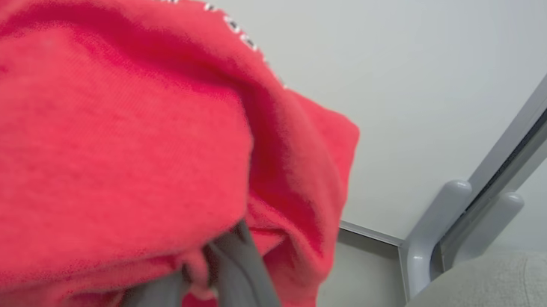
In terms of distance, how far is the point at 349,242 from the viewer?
80.3 cm

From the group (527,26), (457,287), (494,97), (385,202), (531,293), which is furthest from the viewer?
(385,202)

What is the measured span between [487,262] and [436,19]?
0.300 metres

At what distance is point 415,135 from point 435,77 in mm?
95

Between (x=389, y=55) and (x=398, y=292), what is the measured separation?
0.451 metres

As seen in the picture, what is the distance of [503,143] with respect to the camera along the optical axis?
590 millimetres

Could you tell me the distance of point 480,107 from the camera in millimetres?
565

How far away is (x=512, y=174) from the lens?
2.041 ft

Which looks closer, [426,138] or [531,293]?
[531,293]

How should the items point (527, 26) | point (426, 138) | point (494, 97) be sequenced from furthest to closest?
1. point (426, 138)
2. point (494, 97)
3. point (527, 26)

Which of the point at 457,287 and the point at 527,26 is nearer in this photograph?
the point at 457,287

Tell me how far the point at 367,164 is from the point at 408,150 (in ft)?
0.215

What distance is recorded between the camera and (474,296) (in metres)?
0.378

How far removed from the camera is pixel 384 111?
0.592 m

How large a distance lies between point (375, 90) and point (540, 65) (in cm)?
19.7

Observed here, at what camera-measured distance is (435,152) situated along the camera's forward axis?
618 millimetres

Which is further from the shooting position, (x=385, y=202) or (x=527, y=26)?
(x=385, y=202)

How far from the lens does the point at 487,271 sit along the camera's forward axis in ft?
1.301

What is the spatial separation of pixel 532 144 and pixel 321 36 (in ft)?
1.119

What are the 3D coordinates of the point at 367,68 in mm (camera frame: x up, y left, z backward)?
(121, -130, -558)

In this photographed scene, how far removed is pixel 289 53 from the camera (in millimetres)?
564

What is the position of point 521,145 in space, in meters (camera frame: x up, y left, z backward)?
(0.011, -0.356, -0.595)

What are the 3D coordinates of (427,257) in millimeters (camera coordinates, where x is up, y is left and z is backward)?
(-188, -274, -710)
